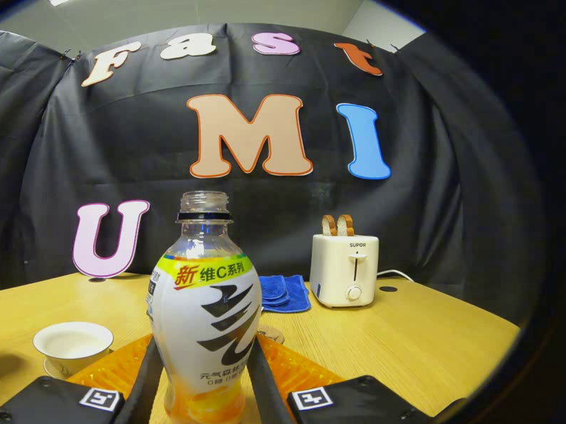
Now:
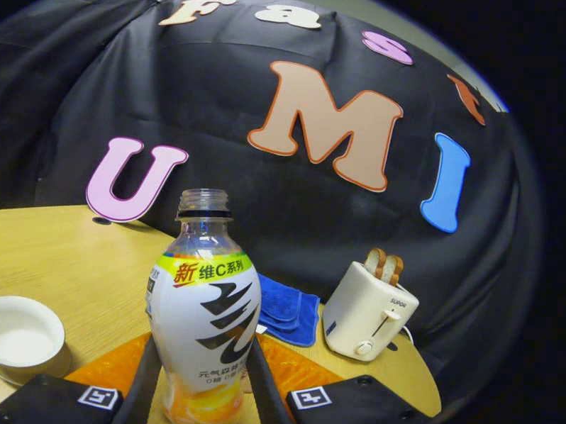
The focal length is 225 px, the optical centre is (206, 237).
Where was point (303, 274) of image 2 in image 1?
[279, 263]
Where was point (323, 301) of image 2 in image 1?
[306, 278]
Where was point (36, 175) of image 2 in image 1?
[22, 259]
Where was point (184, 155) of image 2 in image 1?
[146, 204]
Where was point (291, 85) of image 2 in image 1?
[207, 116]
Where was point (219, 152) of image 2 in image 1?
[172, 191]
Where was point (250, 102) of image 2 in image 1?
[181, 142]
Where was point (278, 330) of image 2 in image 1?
[273, 306]
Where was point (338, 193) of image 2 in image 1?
[277, 188]
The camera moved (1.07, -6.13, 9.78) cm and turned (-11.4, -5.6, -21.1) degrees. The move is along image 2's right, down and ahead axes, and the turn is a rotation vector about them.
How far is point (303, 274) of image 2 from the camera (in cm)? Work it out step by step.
Match in image 1: (279, 263)
Lens distortion: too large to triangulate
Depth ≈ 59.9 cm
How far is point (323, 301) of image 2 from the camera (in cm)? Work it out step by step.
Match in image 1: (306, 278)
Lens distortion: too large to triangulate
Depth ≈ 59.7 cm
